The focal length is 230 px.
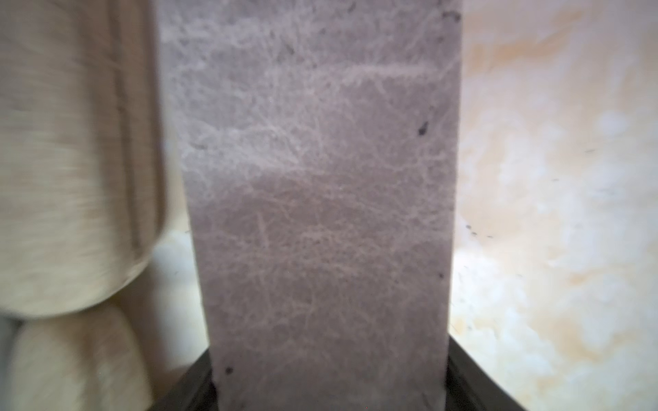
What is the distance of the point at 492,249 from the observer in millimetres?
137

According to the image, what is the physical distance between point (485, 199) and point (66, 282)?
0.19 meters

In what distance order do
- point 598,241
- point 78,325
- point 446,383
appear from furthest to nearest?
point 598,241, point 78,325, point 446,383

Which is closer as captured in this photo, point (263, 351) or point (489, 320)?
point (263, 351)

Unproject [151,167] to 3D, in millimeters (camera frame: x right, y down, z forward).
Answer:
(-78, -14, 100)

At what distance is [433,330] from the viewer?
0.07 m

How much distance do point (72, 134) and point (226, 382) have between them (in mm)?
88

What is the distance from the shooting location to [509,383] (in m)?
0.16

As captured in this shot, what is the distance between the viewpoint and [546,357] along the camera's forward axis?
155mm

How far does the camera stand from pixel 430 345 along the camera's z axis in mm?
67

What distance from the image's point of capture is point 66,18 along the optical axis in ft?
0.23

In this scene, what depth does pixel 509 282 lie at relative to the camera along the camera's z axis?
0.466 ft

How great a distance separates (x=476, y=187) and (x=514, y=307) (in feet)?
0.26

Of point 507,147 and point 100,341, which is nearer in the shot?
point 100,341

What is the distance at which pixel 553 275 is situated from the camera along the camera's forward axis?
0.473 feet

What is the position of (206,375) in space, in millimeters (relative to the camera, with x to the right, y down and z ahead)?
(-33, 43, 61)

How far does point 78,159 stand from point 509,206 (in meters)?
0.20

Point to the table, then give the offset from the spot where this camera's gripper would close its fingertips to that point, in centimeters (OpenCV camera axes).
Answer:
[552,177], offset (12.7, -6.4, 3.7)

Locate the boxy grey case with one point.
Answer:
(320, 177)
